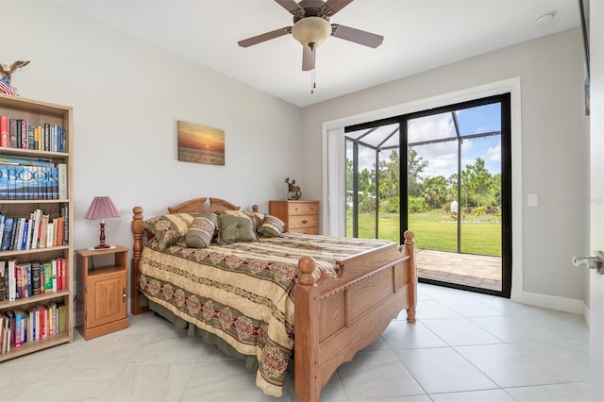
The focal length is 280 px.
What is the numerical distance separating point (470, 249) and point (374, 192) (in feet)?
4.97

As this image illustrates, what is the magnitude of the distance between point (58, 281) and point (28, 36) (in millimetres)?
1969

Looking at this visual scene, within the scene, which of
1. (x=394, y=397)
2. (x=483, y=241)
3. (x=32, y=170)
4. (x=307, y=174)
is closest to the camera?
(x=394, y=397)

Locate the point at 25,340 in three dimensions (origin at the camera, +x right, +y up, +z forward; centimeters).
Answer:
(-202, -102, 203)

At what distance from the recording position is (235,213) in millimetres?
3074

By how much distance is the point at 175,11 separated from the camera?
2.41m

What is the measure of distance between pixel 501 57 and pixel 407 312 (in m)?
2.89

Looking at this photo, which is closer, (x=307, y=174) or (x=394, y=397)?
(x=394, y=397)

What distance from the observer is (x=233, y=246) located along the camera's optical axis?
8.21 ft

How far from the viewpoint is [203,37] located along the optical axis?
9.14ft

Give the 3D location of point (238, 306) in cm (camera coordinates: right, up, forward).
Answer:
(-39, -65, 171)

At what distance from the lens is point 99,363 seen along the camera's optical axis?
6.19 ft

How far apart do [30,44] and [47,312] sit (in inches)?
83.7

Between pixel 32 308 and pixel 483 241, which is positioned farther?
pixel 483 241

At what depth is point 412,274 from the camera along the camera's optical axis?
2531 millimetres

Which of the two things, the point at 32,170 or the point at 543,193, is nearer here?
the point at 32,170

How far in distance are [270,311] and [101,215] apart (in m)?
1.75

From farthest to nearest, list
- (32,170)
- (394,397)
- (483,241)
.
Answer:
(483,241), (32,170), (394,397)

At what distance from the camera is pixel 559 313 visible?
2.63 m

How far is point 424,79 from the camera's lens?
11.6ft

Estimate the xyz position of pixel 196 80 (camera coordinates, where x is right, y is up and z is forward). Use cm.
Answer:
(-126, 144, 332)

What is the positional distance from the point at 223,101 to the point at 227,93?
139mm

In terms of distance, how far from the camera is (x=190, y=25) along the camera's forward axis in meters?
2.60
